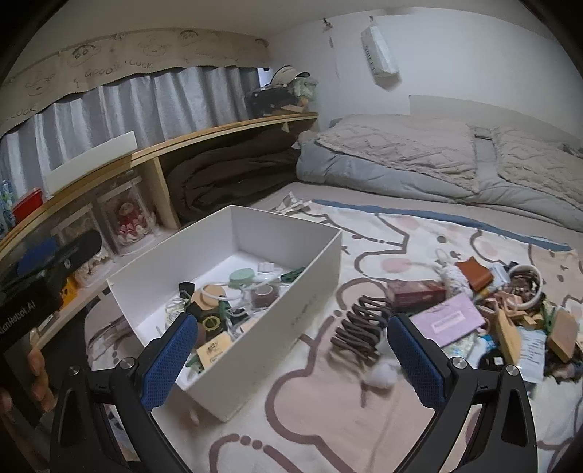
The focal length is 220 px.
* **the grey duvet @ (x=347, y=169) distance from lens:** 81.6 centimeters
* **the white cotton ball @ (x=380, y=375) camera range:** 21.2 centimeters
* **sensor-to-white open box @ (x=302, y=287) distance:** 26.8 centimeters
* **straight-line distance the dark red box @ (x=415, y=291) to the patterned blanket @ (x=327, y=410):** 20.2 centimeters
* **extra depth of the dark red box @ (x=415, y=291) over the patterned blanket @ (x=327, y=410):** 8.2 centimeters
